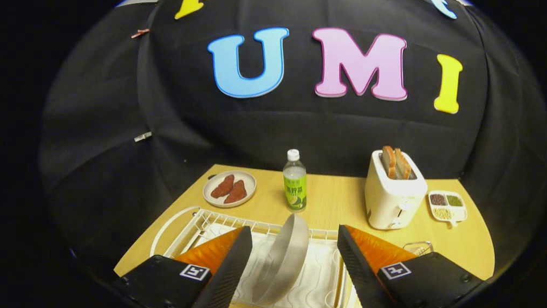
depth from camera for the surface at (258, 100)
Answer:
0.643 m or so.
How far does the surface at (397, 103) lie from the point of view of this shot?
Answer:
Estimated at 0.508 m.
how far the surface at (344, 66) from the surface at (355, 91)
Answer:
~0.107 m
Depth estimate for the surface at (385, 262), please.
Answer:
Its depth is about 0.068 m.
Which is farther out, the surface at (221, 51) or the surface at (223, 271)?
Answer:
The surface at (221, 51) is further away.
What's the depth of the surface at (355, 91) in this frame?
Answer:
The surface at (355, 91) sits about 0.535 m away.
please estimate depth for the surface at (344, 66)
Answer:
I'd say 0.502 m.
